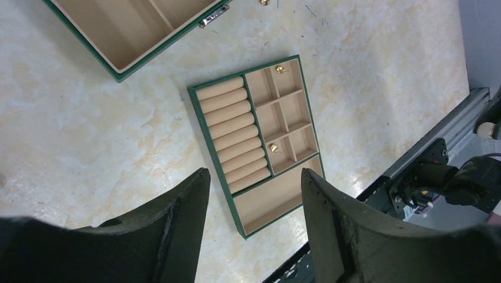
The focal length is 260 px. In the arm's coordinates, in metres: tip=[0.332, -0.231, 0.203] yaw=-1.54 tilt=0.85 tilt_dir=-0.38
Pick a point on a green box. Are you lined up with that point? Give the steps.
Green box: pixel (265, 200)
Where the gripper would land if lowered vertically: (192, 141)
Gap right in the picture ≈ 0.107 m
Gap up in the picture ≈ -0.093 m
Picture right, in the arm's axes = (cos(yaw), sin(yaw)) = (cos(-1.54), sin(-1.54)) = (0.031, -1.000)
Picture up, in the arm's axes = (-sin(yaw), cos(yaw)) = (1.000, 0.031)
Move = gap right × picture right + gap up × picture up = 0.107 × (0.031, -1.000) + (-0.093) × (1.000, 0.031) = (-0.090, -0.110) m
Target = tip + move = (0.332, -0.231) + (-0.090, -0.110) = (0.242, -0.341) m
Length of the move = √((-0.090)² + (-0.110)²) = 0.142 m
Lined up (within 0.02 m)? 0.142 ≥ 0.02, so no
